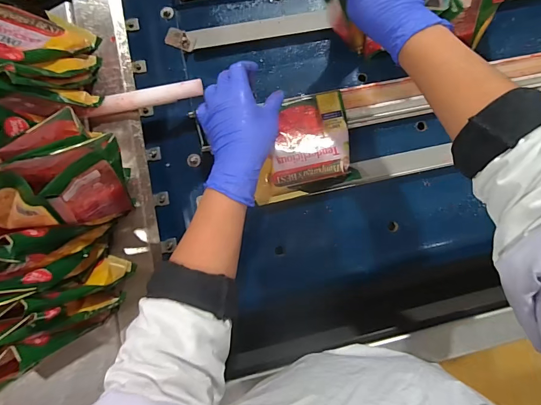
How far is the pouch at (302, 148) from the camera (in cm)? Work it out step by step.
Endpoints: (287, 99), (287, 198)
Physical span ~ 13.5 cm
Apparent span = 198 - 99 = 99 px
Focal length ~ 350 px
Depth = focal length * physical span / apparent span = 350 * 13.5 / 99 = 47.7 cm
